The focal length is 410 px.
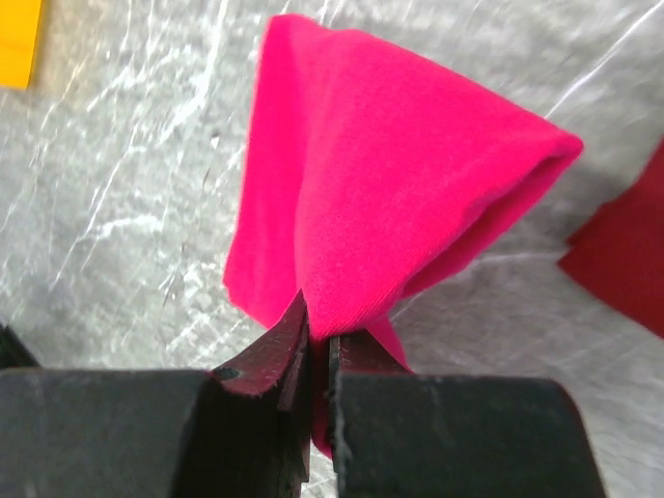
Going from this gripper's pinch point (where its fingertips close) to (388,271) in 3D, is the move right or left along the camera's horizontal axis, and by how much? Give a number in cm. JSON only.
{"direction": "right", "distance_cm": 1.8}

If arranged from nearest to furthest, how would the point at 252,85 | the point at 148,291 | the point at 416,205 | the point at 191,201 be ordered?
the point at 416,205, the point at 252,85, the point at 191,201, the point at 148,291

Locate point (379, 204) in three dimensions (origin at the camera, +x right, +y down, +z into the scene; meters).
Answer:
(0.012, -0.012, 0.121)

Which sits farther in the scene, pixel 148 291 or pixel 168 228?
pixel 148 291

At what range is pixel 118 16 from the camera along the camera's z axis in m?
0.40

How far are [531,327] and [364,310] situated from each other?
177mm

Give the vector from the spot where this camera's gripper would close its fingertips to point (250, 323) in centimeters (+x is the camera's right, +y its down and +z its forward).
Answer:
(-7.2, 4.8, 20.6)

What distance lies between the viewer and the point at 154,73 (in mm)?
381

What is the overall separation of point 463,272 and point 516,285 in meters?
0.03

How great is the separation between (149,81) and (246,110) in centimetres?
12.7

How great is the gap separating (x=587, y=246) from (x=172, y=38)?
0.37m

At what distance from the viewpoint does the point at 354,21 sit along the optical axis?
0.28m

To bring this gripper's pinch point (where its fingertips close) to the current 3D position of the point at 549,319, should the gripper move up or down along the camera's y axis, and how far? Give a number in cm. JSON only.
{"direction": "down", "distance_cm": 2.4}

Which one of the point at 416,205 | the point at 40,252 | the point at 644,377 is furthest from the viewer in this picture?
the point at 40,252

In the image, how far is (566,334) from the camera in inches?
9.22

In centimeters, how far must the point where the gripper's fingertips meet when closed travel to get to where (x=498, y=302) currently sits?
14.6

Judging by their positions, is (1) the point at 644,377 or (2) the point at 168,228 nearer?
(1) the point at 644,377

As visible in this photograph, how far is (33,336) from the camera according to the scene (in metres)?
0.56

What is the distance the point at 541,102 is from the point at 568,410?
237mm

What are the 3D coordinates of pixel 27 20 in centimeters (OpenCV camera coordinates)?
(-36.4, -26.4, 47.2)

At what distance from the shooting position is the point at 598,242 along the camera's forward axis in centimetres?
20.3

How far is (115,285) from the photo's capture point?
44.9 centimetres

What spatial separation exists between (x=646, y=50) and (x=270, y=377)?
24.4cm

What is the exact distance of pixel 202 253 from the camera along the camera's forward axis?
1.230 ft

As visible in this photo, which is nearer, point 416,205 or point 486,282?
point 416,205

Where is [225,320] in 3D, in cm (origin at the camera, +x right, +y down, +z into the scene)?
(-10.4, 6.6, 37.0)

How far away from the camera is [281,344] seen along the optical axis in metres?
0.09
